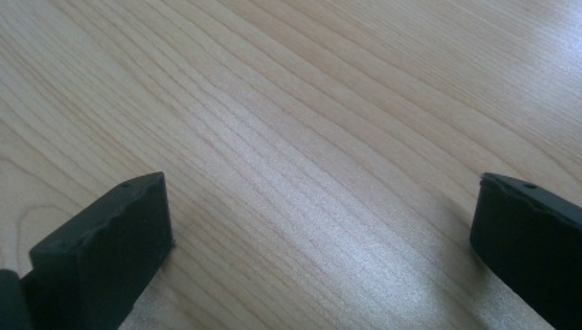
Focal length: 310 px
| the spot at pixel 494,55 z distance from camera | 130 mm |
| measured depth of the spot at pixel 272,156 | 110 mm |
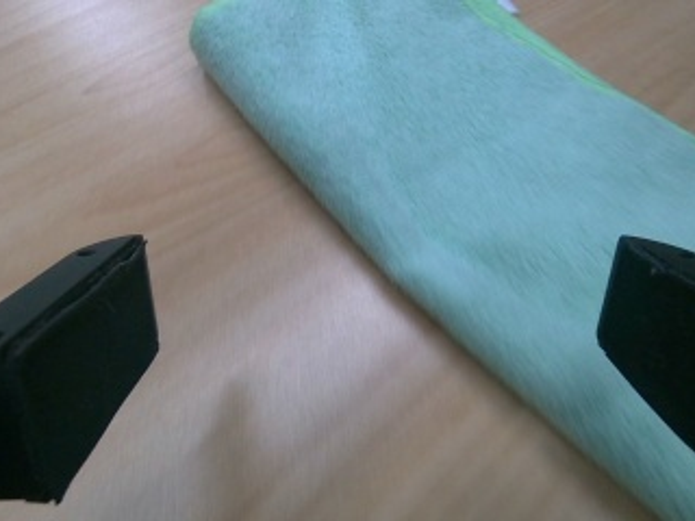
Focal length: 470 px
| the spot at pixel 554,187 z distance from camera | 166 mm |
| measured depth of the spot at pixel 31,29 | 204 mm |
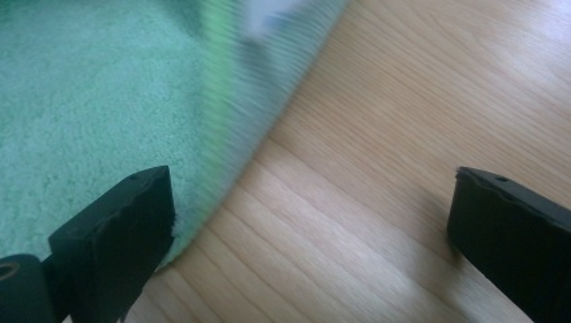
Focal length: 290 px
| the spot at pixel 349,37 z distance from camera | 135 mm |
| measured depth of the spot at pixel 356,143 | 111 mm |
